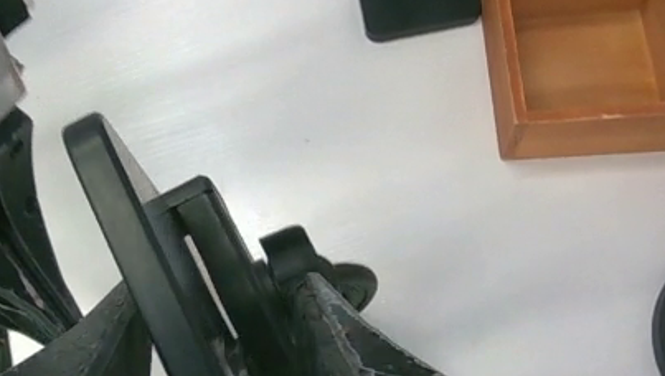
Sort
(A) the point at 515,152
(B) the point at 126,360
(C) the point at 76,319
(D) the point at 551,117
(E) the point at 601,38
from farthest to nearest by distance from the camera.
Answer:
1. (E) the point at 601,38
2. (A) the point at 515,152
3. (D) the point at 551,117
4. (C) the point at 76,319
5. (B) the point at 126,360

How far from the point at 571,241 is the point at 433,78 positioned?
12.2 centimetres

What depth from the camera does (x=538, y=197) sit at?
1.346ft

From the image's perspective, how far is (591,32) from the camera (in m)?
0.440

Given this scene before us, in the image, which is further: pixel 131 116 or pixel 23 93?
pixel 131 116

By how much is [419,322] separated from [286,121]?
14.3 cm

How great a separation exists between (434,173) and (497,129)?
4.4 cm

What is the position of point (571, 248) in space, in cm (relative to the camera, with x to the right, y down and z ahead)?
(12.5, 3.2, 39.9)

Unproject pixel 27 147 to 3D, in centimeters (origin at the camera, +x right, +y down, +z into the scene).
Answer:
(-11.1, -1.5, 24.6)

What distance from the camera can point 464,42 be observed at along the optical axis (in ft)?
1.469

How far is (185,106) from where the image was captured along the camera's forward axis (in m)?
0.445

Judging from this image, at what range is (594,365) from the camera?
37.7 cm

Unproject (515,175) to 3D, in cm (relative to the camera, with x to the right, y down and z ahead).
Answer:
(10.0, -0.7, 41.6)

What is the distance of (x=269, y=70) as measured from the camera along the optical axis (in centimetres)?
45.0

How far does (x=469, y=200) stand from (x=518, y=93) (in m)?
0.066

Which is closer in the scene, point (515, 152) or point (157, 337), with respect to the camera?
point (157, 337)

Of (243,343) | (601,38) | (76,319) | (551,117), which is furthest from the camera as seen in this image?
(601,38)

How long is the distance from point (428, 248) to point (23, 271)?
0.221 meters

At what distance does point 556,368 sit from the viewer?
0.378 meters

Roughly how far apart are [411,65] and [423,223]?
0.101 metres

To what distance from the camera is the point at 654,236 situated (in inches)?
15.72

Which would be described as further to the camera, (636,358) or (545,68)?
(545,68)

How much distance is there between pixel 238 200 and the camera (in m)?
0.420
